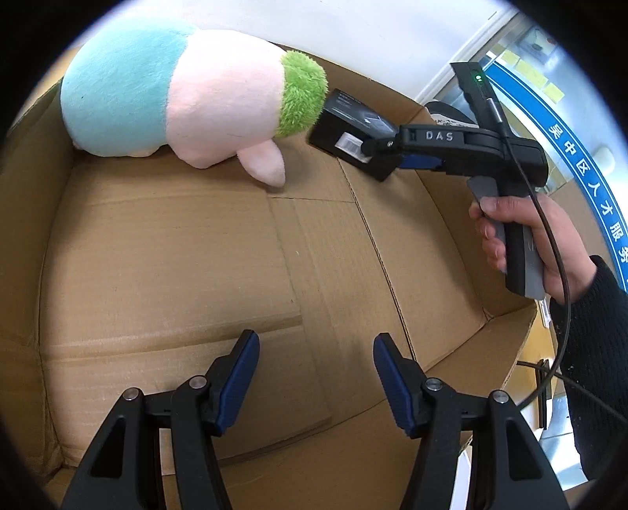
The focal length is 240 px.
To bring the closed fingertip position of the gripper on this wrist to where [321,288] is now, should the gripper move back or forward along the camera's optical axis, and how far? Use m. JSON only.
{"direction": "forward", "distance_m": 0.031}

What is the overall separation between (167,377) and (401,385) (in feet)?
0.356

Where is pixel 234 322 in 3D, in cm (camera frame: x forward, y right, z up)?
(12.5, -4.5, -2.8)

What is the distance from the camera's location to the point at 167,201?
0.436 ft

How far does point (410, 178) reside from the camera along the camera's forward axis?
30.6cm

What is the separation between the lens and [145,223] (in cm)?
12.0

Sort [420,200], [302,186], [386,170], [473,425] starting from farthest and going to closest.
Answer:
[420,200], [386,170], [302,186], [473,425]

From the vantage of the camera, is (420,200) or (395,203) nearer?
(395,203)

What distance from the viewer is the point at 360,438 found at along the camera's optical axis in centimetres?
10.5

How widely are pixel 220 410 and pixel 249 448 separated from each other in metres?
0.058

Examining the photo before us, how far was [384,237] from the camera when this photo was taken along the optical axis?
21.6cm

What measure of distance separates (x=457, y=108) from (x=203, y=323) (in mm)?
1140

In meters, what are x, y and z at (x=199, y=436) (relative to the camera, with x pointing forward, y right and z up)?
(0.050, -0.033, -0.046)

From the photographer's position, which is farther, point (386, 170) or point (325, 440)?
point (386, 170)

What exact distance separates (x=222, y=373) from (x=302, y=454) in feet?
0.212

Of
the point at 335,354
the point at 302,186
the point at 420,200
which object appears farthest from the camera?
the point at 420,200

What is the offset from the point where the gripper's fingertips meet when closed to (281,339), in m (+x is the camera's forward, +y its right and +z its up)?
(0.003, -0.020, -0.004)

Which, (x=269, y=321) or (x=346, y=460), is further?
(x=269, y=321)

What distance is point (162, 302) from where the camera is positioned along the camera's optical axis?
11.0 cm

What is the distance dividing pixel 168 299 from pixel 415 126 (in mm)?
206

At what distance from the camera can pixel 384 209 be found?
0.772 ft

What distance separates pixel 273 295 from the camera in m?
0.143

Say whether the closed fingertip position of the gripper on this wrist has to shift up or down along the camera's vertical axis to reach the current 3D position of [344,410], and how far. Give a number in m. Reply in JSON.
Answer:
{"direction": "down", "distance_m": 0.052}

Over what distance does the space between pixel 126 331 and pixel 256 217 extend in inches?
4.38

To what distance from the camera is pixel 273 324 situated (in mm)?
135

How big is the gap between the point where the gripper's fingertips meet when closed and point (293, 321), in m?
0.018

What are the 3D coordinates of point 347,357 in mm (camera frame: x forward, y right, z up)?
(148, 20, -56)
